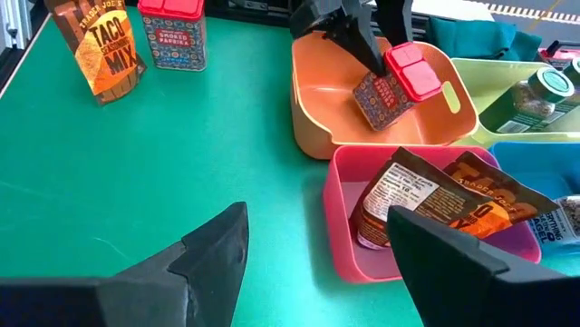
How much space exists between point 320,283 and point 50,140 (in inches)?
12.34

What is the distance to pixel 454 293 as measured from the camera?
70 mm

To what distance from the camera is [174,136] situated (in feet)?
1.090

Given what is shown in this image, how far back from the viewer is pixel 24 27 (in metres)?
0.357

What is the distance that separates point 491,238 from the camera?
30.6cm

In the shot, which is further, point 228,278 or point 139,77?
point 139,77

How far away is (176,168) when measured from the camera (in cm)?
31.4

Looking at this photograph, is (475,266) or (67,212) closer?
(475,266)

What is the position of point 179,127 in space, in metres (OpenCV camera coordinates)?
(-0.133, -0.044, 0.340)

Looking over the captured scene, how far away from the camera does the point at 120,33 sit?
0.977 feet

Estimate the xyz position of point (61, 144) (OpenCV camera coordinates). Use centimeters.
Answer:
(-24.4, -2.2, 30.3)

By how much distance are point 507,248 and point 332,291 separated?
180mm

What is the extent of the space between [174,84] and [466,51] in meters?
0.416

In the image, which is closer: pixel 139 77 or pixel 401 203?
pixel 401 203

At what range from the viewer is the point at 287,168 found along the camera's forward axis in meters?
0.339

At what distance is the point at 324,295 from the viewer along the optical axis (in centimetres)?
27.7

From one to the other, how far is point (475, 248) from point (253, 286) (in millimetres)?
234
